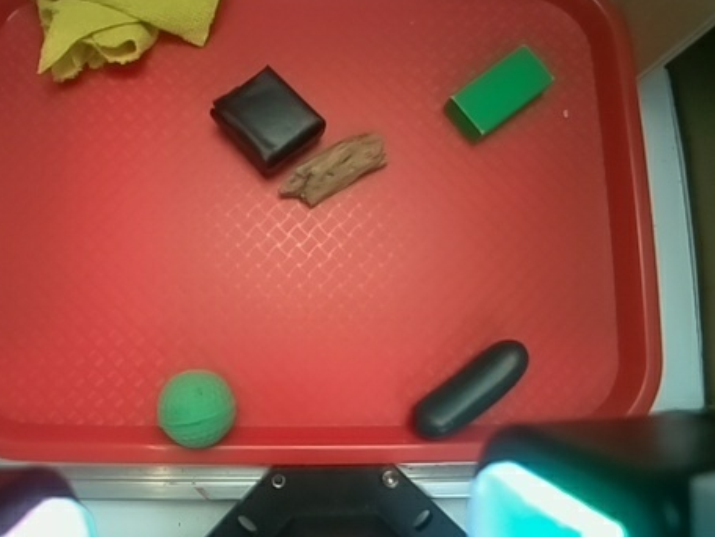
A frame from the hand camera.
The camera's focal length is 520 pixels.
Input: Is the spot at (204, 383) nearer the camera than the spot at (315, 203) is? Answer yes or no.
Output: Yes.
Input: Please tell me the depth of the spot at (709, 118) as seen from the camera.
Output: Approximately 32.8 cm.
Input: Looking at this photo, would you say the spot at (638, 220) is nearer to the camera than the spot at (286, 471)? Answer yes or no.
Output: No.
Input: From where this photo was taken, how far away is the spot at (342, 148)?
Output: Approximately 29.6 cm.
Input: I'd like the distance from the camera to the spot at (77, 148).
Output: Approximately 28.7 cm.
